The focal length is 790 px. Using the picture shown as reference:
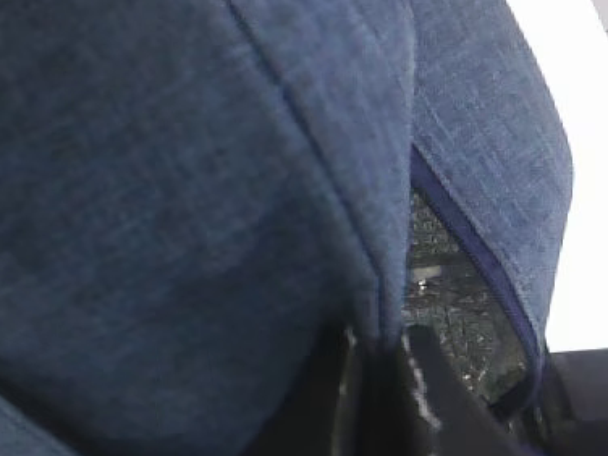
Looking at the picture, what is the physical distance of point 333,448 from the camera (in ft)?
0.281

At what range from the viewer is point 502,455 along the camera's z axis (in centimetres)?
8.2

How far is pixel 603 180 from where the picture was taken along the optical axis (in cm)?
57.1

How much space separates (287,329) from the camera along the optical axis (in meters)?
0.111

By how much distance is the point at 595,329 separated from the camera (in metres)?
0.526

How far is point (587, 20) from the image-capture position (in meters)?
0.608
